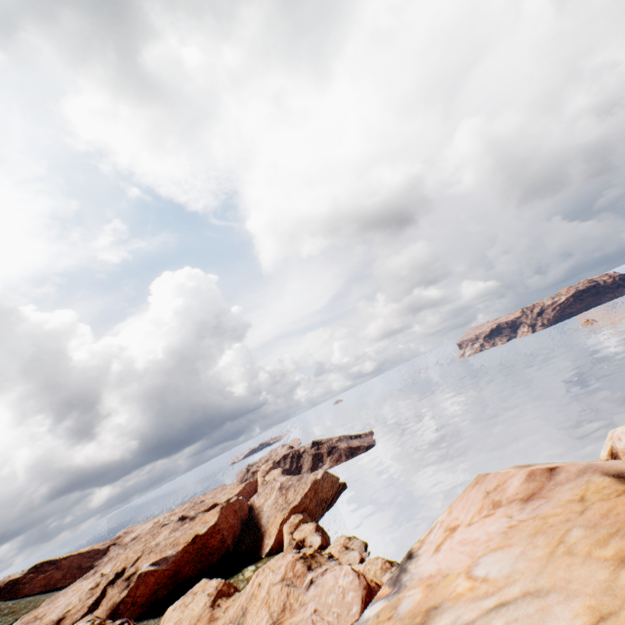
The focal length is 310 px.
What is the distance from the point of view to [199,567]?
6025 cm

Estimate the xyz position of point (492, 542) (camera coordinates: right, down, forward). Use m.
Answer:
(2.34, 2.98, 4.05)

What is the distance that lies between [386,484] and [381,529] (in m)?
18.0

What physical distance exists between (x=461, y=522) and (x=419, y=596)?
1.99 metres

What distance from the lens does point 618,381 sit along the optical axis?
66.2 meters

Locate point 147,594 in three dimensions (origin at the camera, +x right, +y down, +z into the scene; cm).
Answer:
(-2656, 4547, 5044)

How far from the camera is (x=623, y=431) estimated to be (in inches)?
599

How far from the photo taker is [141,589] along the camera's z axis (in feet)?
163

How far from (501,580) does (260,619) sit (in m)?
42.0

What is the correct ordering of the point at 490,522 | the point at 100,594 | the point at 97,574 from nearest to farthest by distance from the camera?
the point at 490,522 → the point at 100,594 → the point at 97,574

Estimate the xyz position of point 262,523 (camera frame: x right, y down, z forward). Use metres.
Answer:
(-11.44, 48.08, 71.06)

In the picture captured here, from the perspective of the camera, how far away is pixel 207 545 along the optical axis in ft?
202

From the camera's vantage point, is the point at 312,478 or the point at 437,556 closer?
the point at 437,556

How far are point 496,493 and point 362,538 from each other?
2369 inches

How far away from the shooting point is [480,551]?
4.06 metres

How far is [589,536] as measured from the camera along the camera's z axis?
2.84 meters

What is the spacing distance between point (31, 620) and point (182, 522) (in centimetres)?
2869

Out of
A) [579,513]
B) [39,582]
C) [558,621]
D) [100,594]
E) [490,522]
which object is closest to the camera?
[558,621]

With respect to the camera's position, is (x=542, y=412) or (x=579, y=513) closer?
(x=579, y=513)

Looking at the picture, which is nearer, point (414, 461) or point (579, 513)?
point (579, 513)

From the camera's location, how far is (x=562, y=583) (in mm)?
2549

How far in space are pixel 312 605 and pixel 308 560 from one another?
5.50 meters

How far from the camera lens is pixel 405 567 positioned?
5594 millimetres
